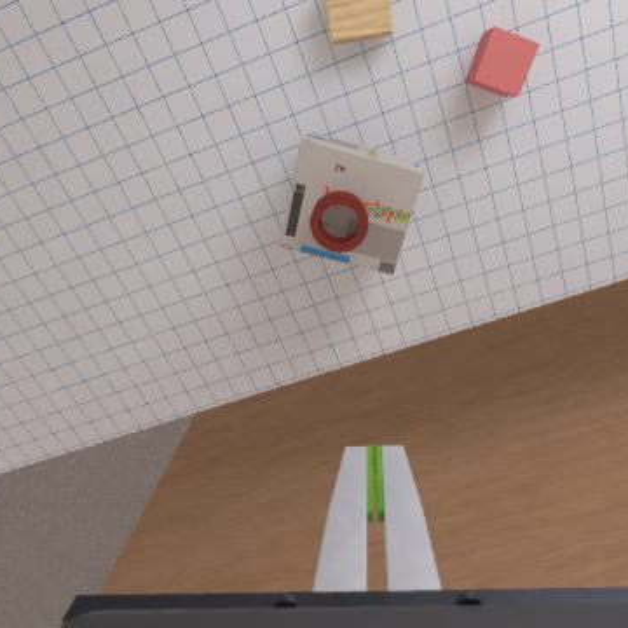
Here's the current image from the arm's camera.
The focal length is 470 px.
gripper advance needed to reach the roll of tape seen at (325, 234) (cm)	26.9
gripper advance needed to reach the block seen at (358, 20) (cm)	34.5
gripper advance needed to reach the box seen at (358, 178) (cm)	28.0
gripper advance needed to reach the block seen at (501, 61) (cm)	33.1
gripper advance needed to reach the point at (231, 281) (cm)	37.4
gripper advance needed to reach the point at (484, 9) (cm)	37.1
